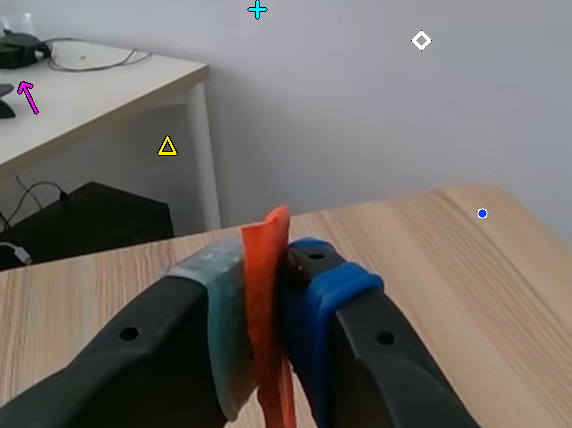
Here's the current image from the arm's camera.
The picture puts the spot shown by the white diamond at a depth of 95.2 cm.
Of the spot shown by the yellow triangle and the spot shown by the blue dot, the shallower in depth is the spot shown by the blue dot.
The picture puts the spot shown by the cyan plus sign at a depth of 109.1 cm.
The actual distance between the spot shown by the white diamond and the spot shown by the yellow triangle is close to 58.7 cm.
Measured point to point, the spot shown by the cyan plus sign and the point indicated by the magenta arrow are 43.0 cm apart.
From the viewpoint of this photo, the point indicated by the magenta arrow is 116.1 cm away.
